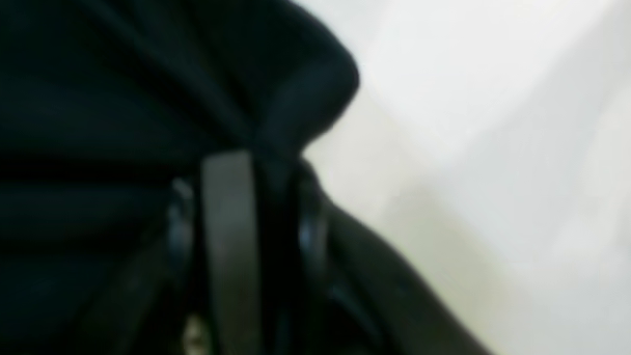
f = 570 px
Measured from the camera, point (545, 311) is 21.6 centimeters away.
The estimated distance from point (57, 216) to point (127, 109) is 3.2 centimeters.
Point (25, 308) and point (605, 141) differ in depth, and the closer of them is point (25, 308).
From point (25, 308) to point (545, 311) it is 17.9 centimeters.
Measured from the camera, point (66, 158) is 13.6 centimeters away.
